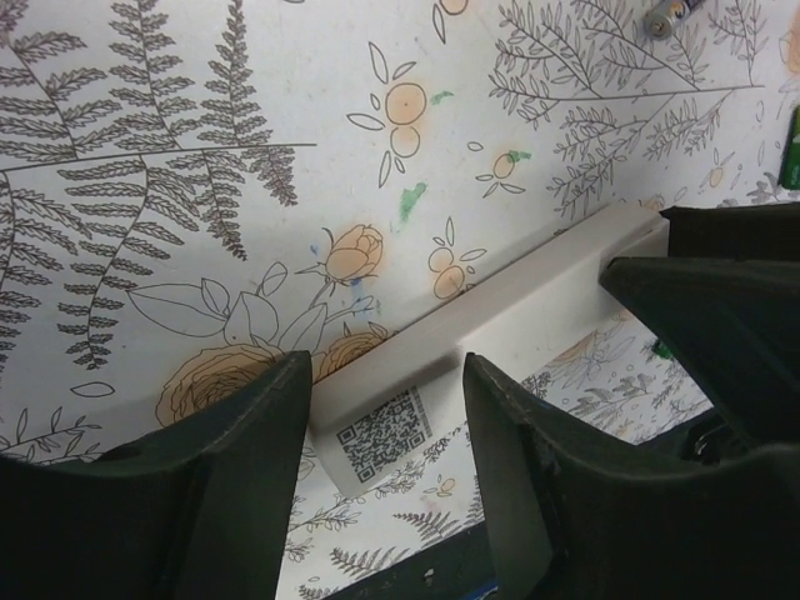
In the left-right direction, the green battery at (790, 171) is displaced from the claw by 20.7cm to the right.
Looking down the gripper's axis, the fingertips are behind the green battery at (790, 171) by 13.2cm.
